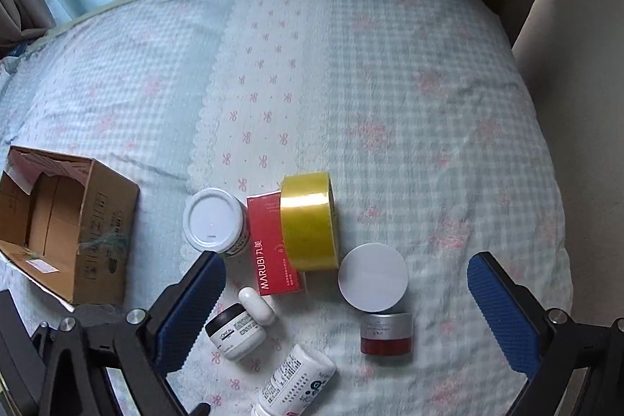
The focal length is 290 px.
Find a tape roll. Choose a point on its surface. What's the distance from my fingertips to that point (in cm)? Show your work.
Where the fingertips would meet: at (347, 250), depth ≈ 12.9 cm
Tape roll: at (307, 200), depth ≈ 22.2 cm
Ahead = object depth − fingertip depth = 22.2 − 12.9 = 9.3 cm
Right of the fingertips ≈ -3.1 cm
Down from the fingertips ≈ -1.4 cm
Distance = √(ahead² + right² + down²) = √(9.3² + (-3.1)² + (-1.4)²) = 9.9 cm
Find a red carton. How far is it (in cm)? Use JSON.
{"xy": [276, 276], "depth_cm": 24.7}
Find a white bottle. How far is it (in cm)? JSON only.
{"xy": [304, 371], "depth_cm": 21.3}
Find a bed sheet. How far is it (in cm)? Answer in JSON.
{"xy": [234, 85], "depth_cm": 35.8}
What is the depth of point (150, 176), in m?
0.311
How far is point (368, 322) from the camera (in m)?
0.237
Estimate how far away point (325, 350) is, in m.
0.256
